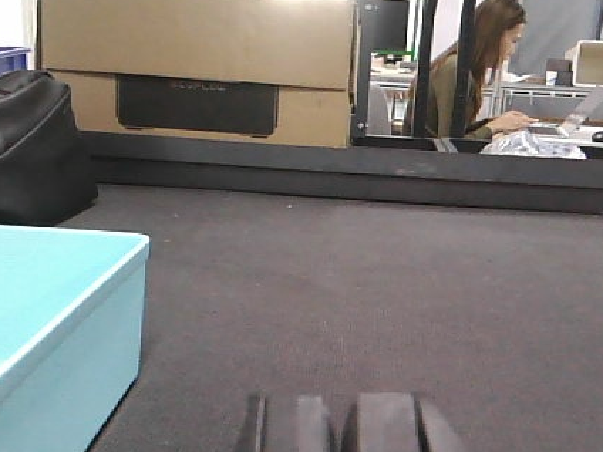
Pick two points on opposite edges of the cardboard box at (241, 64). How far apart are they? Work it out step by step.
Actual span: about 46.8 cm
Endpoints: (41, 51), (354, 72)
Apparent span = sqrt((354 - 41)^2 + (72 - 51)^2) = 314 px
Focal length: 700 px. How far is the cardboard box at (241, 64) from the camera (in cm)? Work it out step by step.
Distance = focal length * actual span / apparent span = 700 * 46.8 / 314 = 104.3 cm
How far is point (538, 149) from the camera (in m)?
1.17
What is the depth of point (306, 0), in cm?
102.3
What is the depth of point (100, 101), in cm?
107.9
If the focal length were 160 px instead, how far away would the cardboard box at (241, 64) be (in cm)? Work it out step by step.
Distance = focal length * actual span / apparent span = 160 * 46.8 / 314 = 23.8 cm
